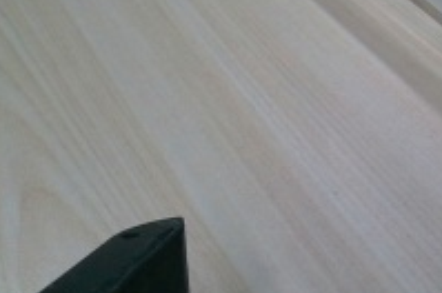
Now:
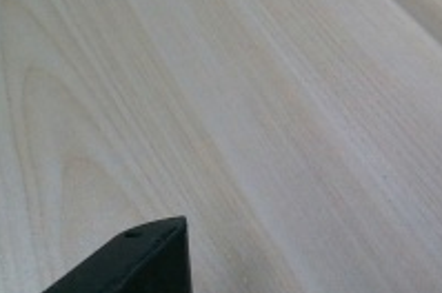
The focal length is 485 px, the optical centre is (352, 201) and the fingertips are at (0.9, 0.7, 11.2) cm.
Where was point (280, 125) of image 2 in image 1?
[235, 148]
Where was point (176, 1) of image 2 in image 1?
[131, 34]
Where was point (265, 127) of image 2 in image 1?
[220, 151]
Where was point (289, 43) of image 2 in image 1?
[242, 70]
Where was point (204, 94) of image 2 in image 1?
[160, 122]
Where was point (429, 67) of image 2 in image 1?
[376, 87]
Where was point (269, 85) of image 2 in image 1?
[223, 111]
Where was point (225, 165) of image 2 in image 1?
[182, 189]
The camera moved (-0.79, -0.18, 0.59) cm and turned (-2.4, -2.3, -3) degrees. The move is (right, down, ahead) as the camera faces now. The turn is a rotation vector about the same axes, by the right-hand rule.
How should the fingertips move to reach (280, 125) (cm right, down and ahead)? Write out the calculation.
Match in image 1: (235, 148)
Lens distortion: small
Corrected for the turn = (235, 148) rotated by (2.4, 2.3, 3) degrees = (258, 122)
Disparity in x = 258 - 280 = -22 px
Pixels from centre = 258 - 352 = -94 px
Depth = (focal length · move right - pixels from centre · move ahead) / disparity = (485 · (-0.79) - (-94) · 0.59) / (-22) = (-383.15 - (-55.46)) / (-22) = -327.69 / (-22) = 14.9 cm
Right of the camera = (x - centre x) · depth / focal length = (280 - 352) · 14.9 / 485 = -2.2 cm
Down from the camera = (y - centre y) · depth / focal length = (125 - 201) · 14.9 / 485 = -2.3 cm
Offset = (right, down, depth) - fingertips = (-2.2, -2.3, 14.9) - (0.9, 0.7, 11.2) = (-3.1, -3.0, 3.7) cm
Between the fingers? no
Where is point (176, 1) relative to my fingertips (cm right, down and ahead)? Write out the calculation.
Match in image 1: (131, 34)
Lens distortion: small
Corrected for the turn = (131, 34) rotated by (2.4, 2.3, 3) degrees = (160, 3)
Disparity in x = 160 - 176 = -16 px
Pixels from centre = 160 - 352 = -192 px
Depth = (focal length · move right - pixels from centre · move ahead) / disparity = (485 · (-0.79) - (-192) · 0.59) / (-16) = (-383.15 - (-113.28)) / (-16) = -269.87 / (-16) = 16.9 cm
Right of the camera = (x - centre x) · depth / focal length = (176 - 352) · 16.9 / 485 = -6.1 cm
Down from the camera = (y - centre y) · depth / focal length = (1 - 201) · 16.9 / 485 = -7.0 cm
Offset = (right, down, depth) - fingertips = (-6.1, -7.0, 16.9) - (0.9, 0.7, 11.2) = (-7.0, -7.7, 5.7) cm
Between the fingers? no
